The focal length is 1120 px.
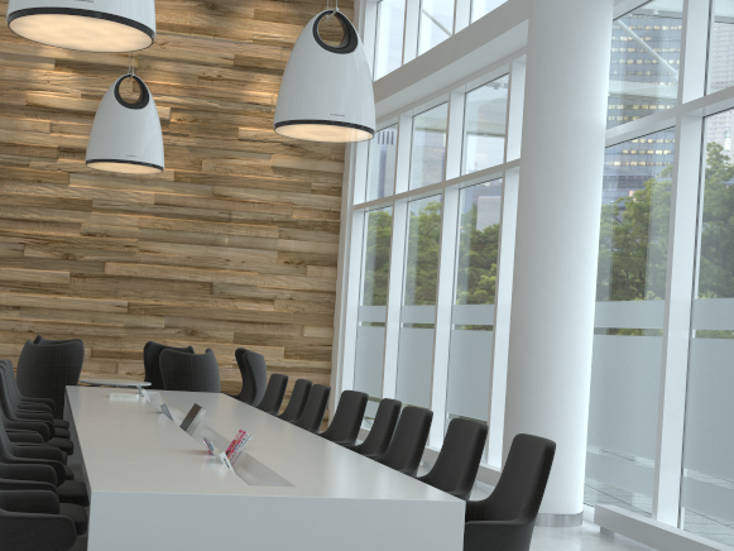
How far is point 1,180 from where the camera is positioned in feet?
48.9

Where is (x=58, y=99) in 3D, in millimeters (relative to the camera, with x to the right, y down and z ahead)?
(-4171, -2381, 15098)

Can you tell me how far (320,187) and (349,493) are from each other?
11.6 meters

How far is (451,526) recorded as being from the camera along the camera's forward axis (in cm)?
453

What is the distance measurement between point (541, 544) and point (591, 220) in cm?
258

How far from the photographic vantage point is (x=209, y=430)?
23.2ft

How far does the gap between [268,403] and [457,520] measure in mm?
6183

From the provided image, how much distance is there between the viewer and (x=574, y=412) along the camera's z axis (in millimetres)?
8766

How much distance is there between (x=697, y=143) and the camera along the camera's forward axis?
27.2ft

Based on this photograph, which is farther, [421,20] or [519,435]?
[421,20]

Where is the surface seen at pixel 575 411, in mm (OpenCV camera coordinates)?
(1621, 1061, 8773)

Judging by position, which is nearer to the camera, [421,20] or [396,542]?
[396,542]

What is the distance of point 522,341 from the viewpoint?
8870 millimetres

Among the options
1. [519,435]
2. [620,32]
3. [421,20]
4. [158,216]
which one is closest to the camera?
[519,435]

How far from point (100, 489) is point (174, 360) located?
7.04 meters

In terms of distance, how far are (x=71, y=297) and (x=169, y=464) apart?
34.3 feet

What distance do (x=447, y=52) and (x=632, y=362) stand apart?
14.7 ft

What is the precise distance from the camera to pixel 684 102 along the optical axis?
8273 mm

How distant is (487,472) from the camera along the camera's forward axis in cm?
1061

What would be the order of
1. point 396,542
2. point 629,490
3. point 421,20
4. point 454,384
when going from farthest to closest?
point 421,20
point 454,384
point 629,490
point 396,542

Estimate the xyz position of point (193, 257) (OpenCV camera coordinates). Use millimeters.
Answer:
(-2408, -252, 15507)

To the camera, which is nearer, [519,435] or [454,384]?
[519,435]

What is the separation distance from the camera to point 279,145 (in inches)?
623
